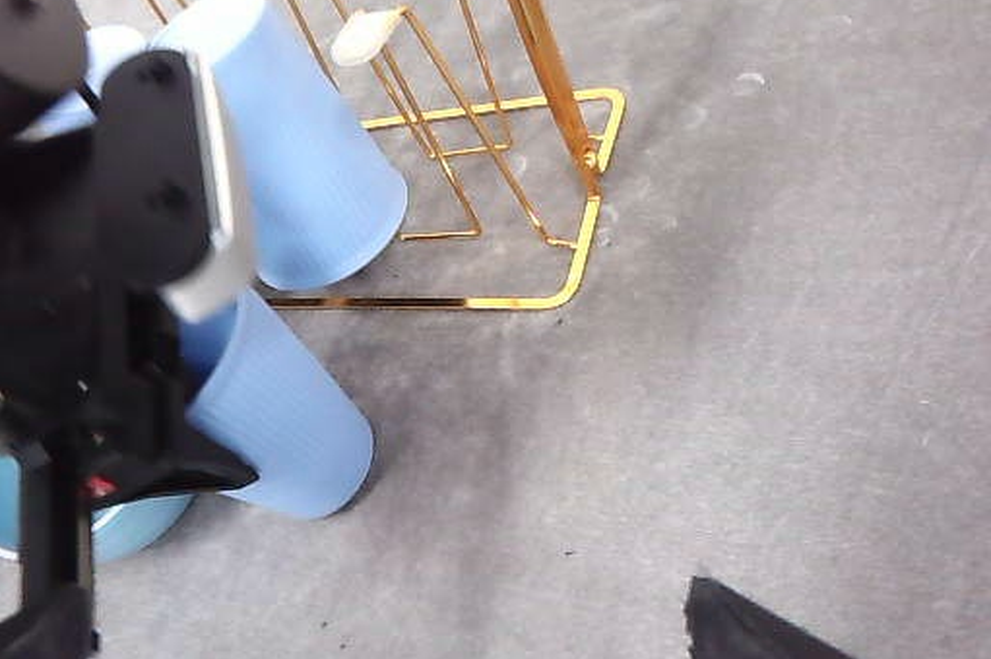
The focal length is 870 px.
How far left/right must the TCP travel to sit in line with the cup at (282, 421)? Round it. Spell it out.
Four centimetres to the left
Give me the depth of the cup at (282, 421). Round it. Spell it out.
Thirty-one centimetres
